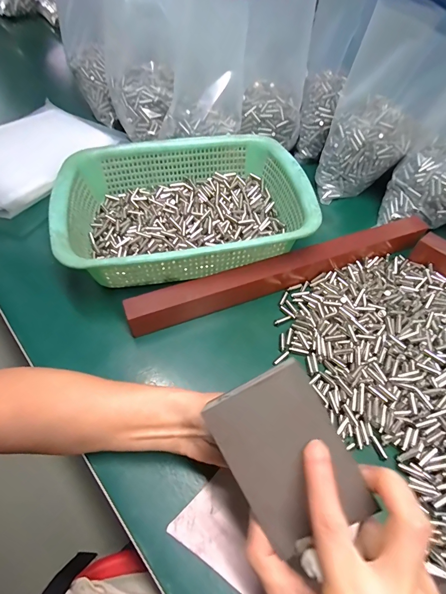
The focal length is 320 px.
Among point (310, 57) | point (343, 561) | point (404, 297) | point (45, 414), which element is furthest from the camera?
point (310, 57)

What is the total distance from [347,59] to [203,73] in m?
0.199

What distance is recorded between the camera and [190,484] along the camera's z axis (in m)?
0.268

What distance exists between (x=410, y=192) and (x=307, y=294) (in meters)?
0.216

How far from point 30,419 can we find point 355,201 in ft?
1.707

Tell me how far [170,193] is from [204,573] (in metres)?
0.432

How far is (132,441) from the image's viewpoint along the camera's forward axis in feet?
0.825

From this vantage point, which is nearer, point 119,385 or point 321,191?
point 119,385

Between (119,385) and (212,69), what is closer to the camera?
(119,385)

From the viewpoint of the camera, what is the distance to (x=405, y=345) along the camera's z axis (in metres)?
0.334

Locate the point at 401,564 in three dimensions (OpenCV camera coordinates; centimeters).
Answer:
(8.6, 12.9, 15.2)

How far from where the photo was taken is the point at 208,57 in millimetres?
420

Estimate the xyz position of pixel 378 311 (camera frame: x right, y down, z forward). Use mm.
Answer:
(175, 16, 355)

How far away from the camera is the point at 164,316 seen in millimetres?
335

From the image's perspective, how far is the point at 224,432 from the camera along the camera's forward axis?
0.198 meters

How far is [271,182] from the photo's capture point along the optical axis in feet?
1.515

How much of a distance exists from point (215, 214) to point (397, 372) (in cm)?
29.2

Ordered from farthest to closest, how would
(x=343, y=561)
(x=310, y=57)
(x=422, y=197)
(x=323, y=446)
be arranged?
(x=310, y=57)
(x=422, y=197)
(x=323, y=446)
(x=343, y=561)

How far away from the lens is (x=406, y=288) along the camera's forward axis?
14.79 inches

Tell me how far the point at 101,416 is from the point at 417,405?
0.924 feet

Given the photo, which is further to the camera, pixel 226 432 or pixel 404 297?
pixel 404 297

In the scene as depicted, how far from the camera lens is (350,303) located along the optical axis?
361mm

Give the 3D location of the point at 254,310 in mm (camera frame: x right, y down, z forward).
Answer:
(38, 16, 373)
